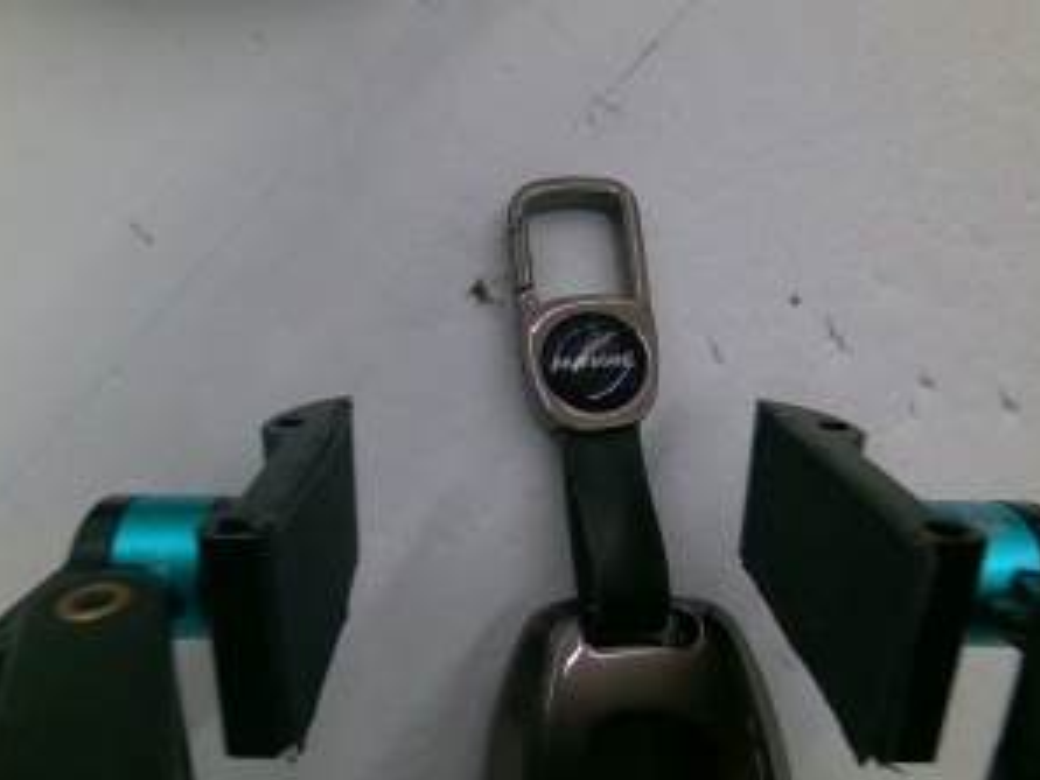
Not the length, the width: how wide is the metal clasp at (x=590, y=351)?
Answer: Roughly 2.0 cm.
